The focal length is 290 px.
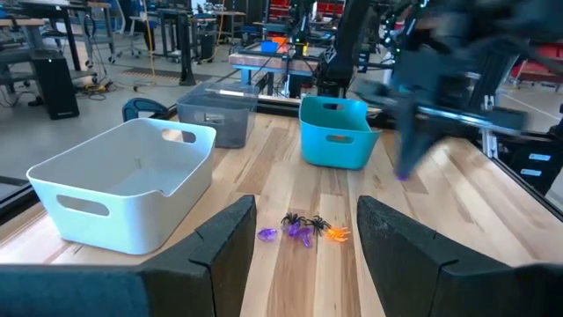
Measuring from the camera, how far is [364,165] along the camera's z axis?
536 millimetres

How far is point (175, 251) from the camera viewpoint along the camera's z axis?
2.52 inches

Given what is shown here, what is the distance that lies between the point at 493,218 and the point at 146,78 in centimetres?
489.6

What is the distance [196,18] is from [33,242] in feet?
15.946

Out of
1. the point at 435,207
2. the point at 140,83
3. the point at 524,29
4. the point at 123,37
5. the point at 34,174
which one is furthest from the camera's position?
the point at 123,37

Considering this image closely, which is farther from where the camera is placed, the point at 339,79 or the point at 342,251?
the point at 339,79

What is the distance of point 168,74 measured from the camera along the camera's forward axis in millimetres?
4674

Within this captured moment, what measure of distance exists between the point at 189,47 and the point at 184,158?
14.278 feet

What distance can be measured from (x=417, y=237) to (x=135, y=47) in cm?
620.4

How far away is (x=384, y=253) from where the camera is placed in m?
0.083

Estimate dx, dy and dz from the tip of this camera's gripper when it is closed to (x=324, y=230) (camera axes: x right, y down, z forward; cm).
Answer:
(4.1, 6.9, 25.4)

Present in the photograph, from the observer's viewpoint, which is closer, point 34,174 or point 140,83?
point 34,174

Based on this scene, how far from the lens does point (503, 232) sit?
0.390 meters

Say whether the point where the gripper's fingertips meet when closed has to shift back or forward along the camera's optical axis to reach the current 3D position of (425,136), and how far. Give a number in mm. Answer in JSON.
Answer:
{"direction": "forward", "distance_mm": 203}

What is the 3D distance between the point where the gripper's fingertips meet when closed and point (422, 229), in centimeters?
4.3

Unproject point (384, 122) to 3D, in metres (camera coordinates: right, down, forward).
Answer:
(0.262, -0.099, 0.736)

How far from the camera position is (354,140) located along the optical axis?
47.4cm

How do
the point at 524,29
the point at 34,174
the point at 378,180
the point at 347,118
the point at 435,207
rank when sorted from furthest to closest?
1. the point at 347,118
2. the point at 378,180
3. the point at 435,207
4. the point at 34,174
5. the point at 524,29

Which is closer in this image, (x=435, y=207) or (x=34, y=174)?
(x=34, y=174)

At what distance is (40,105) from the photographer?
3158 millimetres

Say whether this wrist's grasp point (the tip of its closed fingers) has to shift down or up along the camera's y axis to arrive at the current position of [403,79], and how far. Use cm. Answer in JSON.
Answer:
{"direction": "up", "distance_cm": 10.9}

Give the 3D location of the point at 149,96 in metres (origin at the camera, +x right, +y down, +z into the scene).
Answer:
(-1.778, -0.856, 3.744)

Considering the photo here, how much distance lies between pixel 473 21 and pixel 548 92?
6048 mm

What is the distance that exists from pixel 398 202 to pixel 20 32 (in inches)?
167.75

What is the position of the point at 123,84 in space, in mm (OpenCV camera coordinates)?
(-2296, -1093, 4055)

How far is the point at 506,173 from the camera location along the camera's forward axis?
556mm

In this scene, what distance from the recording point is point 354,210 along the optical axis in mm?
407
